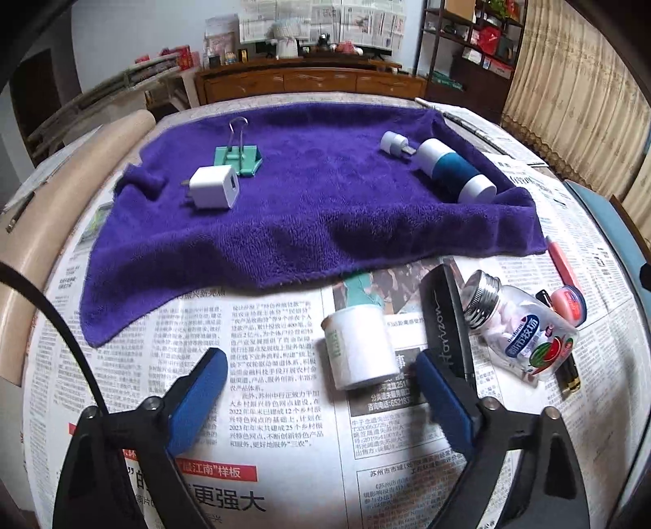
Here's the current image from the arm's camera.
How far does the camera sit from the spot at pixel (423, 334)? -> I'd estimate 12.7 cm.
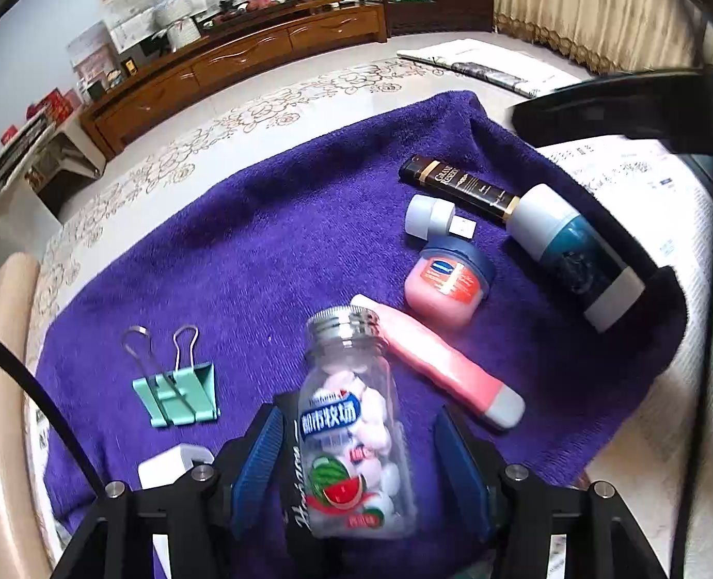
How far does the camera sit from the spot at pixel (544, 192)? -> I'd estimate 13.5 cm.
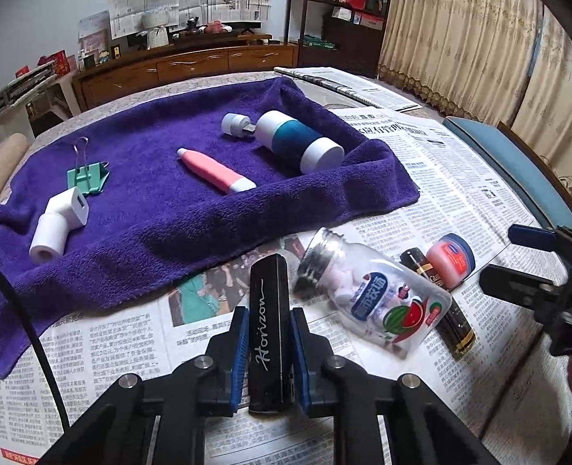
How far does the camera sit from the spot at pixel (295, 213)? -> I'd estimate 15.2 cm.
